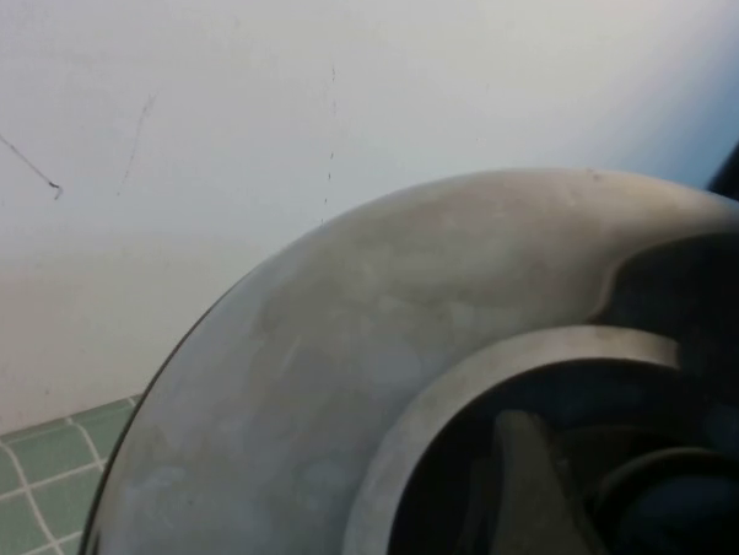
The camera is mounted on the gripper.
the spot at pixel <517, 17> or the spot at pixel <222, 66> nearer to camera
The spot at pixel <222, 66>.
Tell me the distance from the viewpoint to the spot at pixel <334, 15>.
16.3 inches.
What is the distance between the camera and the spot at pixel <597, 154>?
28.7 inches.
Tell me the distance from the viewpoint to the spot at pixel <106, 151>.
15.7 inches.
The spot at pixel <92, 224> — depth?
16.8 inches.
